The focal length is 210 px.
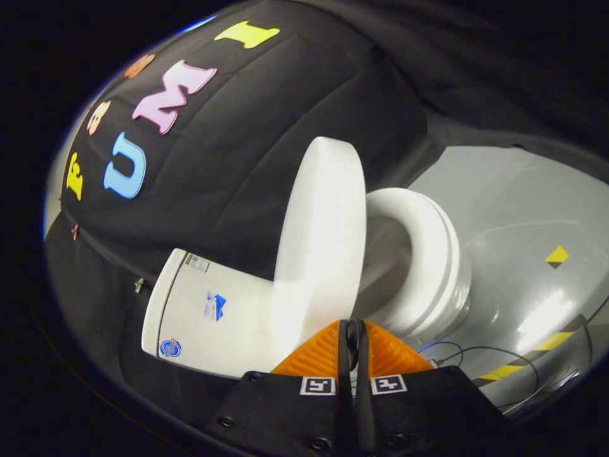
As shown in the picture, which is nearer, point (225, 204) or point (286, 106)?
point (286, 106)

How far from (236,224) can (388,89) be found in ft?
3.003

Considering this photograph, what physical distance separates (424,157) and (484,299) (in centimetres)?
78.2

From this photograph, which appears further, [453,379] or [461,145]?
[461,145]

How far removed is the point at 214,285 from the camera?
0.462 meters

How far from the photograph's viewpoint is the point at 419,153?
2.640 ft

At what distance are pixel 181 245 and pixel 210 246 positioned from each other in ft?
0.583

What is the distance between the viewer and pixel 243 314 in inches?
16.82

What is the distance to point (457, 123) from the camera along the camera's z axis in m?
0.606

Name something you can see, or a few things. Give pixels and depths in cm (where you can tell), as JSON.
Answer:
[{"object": "cistern", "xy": [207, 314], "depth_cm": 38.6}, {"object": "toilet lid", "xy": [321, 235]}, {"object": "seat ring", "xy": [429, 263]}]

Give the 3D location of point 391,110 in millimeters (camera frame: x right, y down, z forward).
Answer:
(316, -559, 663)

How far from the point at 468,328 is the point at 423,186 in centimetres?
63.8

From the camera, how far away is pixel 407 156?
80.8 cm

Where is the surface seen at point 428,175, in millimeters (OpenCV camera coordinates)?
(502, -264, 729)

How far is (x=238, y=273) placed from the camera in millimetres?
526

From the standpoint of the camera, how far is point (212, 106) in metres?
0.585

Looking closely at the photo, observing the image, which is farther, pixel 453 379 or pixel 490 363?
pixel 490 363

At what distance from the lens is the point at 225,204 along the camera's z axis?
0.837 m
